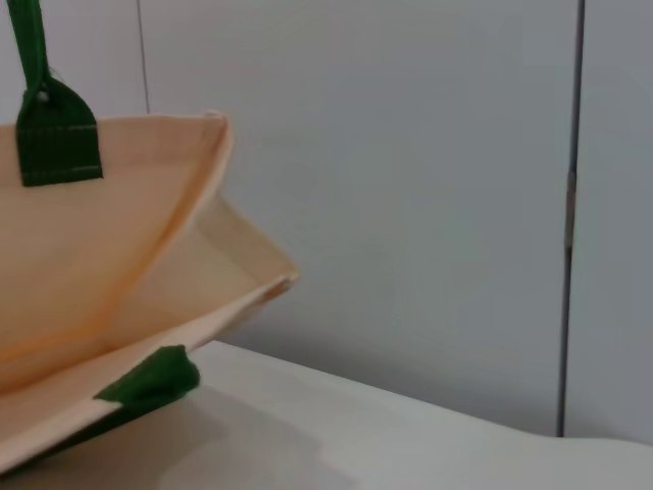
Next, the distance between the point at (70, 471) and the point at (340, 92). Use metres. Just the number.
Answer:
0.310
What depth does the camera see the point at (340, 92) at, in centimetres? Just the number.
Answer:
46.5
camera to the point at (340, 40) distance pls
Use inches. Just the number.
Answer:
17.9
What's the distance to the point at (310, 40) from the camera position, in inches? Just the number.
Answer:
18.5
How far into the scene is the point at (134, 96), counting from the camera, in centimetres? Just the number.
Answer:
59.5
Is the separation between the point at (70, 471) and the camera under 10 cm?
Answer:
no
